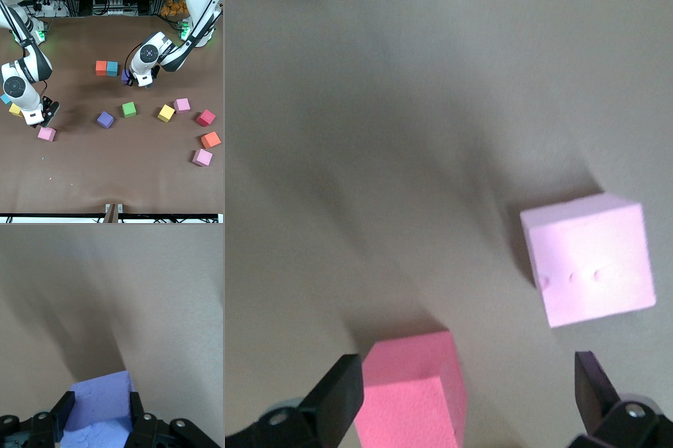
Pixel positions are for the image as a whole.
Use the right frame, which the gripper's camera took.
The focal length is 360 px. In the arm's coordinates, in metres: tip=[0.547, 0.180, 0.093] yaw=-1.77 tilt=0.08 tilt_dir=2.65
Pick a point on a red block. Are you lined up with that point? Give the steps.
Red block: pixel (417, 386)
Where the gripper would land: (480, 281)
Error right in the image: about -0.036 m
Error up in the image: about -0.046 m
Image right, in the arm's axes = (cos(yaw), sin(yaw)) = (cos(-1.77), sin(-1.77)) = (-0.198, -0.980)
Image up, in the arm's axes = (-sin(yaw), cos(yaw)) = (0.980, -0.198)
Move = error right * image right + error up * image up = -0.036 * (-0.198, -0.980) + (-0.046) * (0.980, -0.198) = (-0.038, 0.044) m
New position = tip + move = (0.547, 0.180) + (-0.038, 0.044) = (0.509, 0.224) m
Distance to move = sqrt((-0.038)^2 + 0.044^2) = 0.058 m
Lined up (within 0.02 m)? 0.058 >= 0.02, so no
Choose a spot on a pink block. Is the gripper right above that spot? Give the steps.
Pink block: pixel (593, 257)
Where the gripper would land: (480, 281)
Error right in the image: about 0.066 m
Error up in the image: about 0.034 m
Image right, in the arm's axes = (cos(yaw), sin(yaw)) = (cos(-1.77), sin(-1.77)) = (-0.198, -0.980)
Image up, in the arm's axes = (-sin(yaw), cos(yaw)) = (0.980, -0.198)
Move = error right * image right + error up * image up = 0.066 * (-0.198, -0.980) + 0.034 * (0.980, -0.198) = (0.020, -0.071) m
New position = tip + move = (0.547, 0.180) + (0.020, -0.071) = (0.567, 0.109) m
Distance to move = sqrt(0.020^2 + (-0.071)^2) = 0.074 m
Lined up (within 0.02 m)? 0.074 >= 0.02, so no
